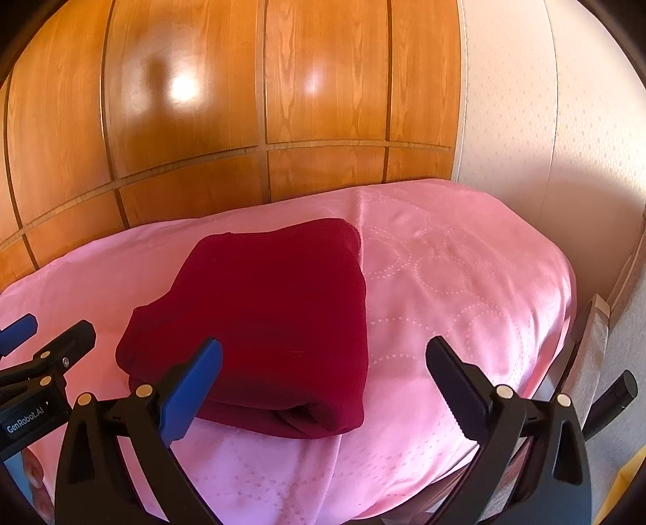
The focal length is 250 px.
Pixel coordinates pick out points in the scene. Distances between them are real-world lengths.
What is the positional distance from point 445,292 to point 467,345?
0.093m

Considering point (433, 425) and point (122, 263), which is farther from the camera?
point (122, 263)

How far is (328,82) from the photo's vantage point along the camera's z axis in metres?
0.515

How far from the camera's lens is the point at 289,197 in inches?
25.95

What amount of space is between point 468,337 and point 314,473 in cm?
22.0

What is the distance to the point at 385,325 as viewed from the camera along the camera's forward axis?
10.49 inches

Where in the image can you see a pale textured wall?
[525,121]

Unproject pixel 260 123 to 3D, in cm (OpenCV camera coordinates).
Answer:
(-15.3, -35.8, 51.5)

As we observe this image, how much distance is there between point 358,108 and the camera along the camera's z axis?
58.7 cm

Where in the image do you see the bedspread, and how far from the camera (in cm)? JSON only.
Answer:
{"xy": [464, 291], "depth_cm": 31.7}

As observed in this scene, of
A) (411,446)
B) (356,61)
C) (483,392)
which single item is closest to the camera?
(483,392)

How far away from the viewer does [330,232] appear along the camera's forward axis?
1.002 ft

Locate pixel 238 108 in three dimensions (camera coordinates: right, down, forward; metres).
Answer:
(-0.199, -0.382, 0.473)

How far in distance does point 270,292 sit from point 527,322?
0.347 m

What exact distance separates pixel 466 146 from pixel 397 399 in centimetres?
96.2

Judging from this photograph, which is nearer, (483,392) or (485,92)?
(483,392)

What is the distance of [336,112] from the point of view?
22.58 inches

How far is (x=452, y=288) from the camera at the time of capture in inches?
12.73

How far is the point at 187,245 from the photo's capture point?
1.352 feet
